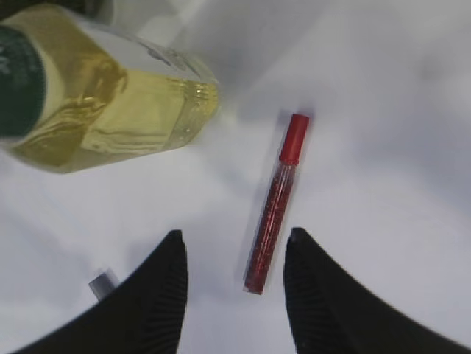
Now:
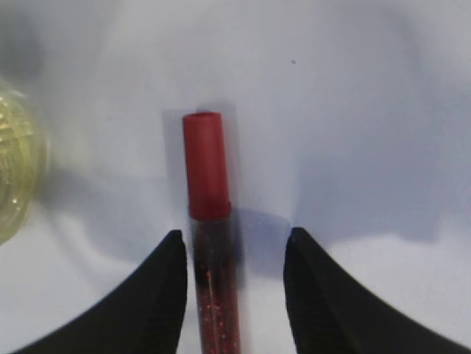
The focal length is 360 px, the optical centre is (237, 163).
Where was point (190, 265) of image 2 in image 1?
[265, 188]
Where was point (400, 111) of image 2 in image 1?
[389, 141]
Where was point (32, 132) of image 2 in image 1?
[214, 100]
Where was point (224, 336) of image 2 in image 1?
[273, 225]
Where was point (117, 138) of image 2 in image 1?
[253, 115]
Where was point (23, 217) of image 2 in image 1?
[192, 139]
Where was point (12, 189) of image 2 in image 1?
[199, 123]
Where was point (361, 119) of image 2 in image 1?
[371, 140]
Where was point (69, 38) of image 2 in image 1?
[250, 65]
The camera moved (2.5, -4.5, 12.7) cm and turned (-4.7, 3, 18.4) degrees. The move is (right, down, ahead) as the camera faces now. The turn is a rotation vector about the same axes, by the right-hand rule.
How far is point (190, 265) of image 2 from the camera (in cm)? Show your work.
Same point in image 1: (265, 188)
Lens distortion: small
With the camera's turn undone = (265, 188) rotated by (4.7, -3, -18.4) degrees = (248, 152)
Parallax in y = 152 − 265 = -113 px
Pixels from centre = 152 − 163 = -11 px
Depth = (focal length × move down − pixels from centre × move ahead) ÷ parallax = (360 × (-4.5) − (-11) × 12.7) ÷ (-113) = (-1620 − (-139.7)) ÷ (-113) = -1480.3 ÷ (-113) = 13.1 cm
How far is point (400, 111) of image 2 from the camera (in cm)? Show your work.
Same point in image 1: (389, 141)
Lens distortion: small
With the camera's turn undone = (389, 141) rotated by (4.7, -3, -18.4) degrees = (350, 69)
Parallax in x = 350 − 400 = -50 px
Pixels from centre = 350 − 237 = 113 px
Depth = (focal length × move right − pixels from centre × move ahead) ÷ parallax = (360 × 2.5 − 113 × 12.7) ÷ (-50) = (900 − 1435.1) ÷ (-50) = -535.1 ÷ (-50) = 10.7 cm
